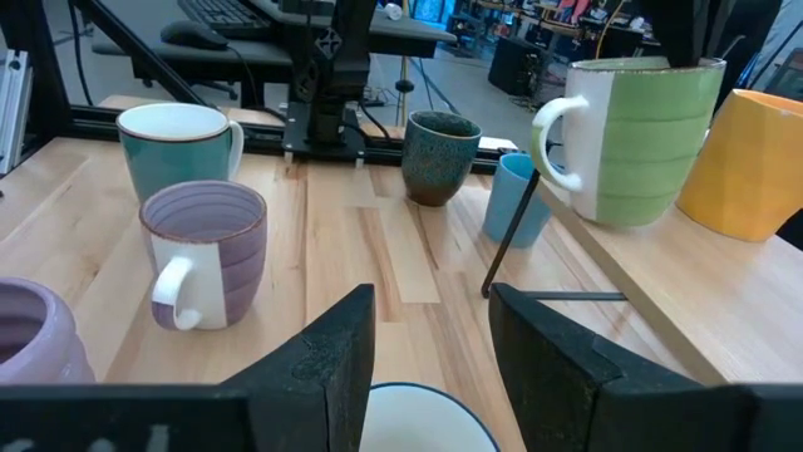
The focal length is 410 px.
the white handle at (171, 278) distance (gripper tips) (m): 0.223
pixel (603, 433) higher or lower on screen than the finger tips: lower
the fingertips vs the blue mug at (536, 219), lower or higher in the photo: lower
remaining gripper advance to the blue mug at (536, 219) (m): 0.376
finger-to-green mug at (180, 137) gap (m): 0.331
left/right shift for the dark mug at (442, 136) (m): 0.042 right
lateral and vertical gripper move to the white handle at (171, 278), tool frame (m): 0.159 left / 0.068 down
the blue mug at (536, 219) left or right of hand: right
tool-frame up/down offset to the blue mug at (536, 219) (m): 0.109 down
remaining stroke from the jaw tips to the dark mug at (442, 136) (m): 0.416
